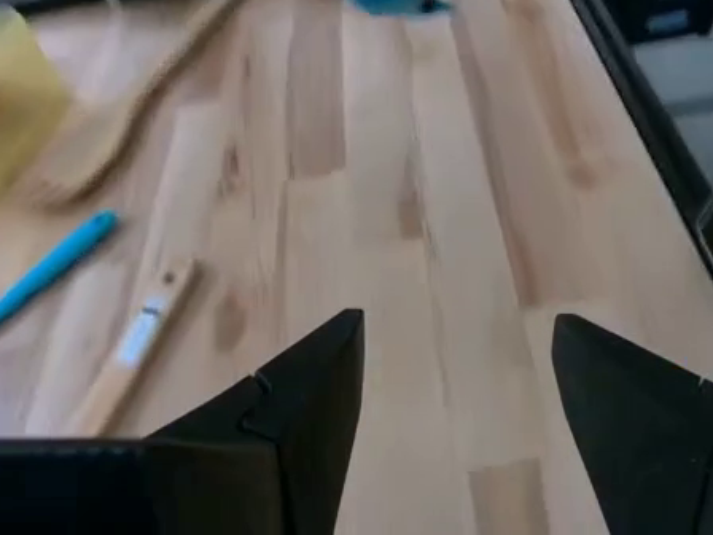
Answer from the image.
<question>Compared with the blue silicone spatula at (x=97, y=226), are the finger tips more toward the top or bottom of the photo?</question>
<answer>Bottom.</answer>
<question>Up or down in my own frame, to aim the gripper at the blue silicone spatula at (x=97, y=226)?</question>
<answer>Down.</answer>
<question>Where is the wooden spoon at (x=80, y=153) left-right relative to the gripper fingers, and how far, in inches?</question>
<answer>Left: 10.1in.</answer>
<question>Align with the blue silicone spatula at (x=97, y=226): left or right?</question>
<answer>Left.</answer>
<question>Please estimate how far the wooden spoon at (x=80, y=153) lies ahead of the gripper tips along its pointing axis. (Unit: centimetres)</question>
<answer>Roughly 28.4cm.</answer>
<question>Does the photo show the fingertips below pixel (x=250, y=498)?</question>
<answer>No.</answer>
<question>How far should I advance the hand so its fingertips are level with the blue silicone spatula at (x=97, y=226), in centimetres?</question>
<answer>Roughly 22.0cm.</answer>
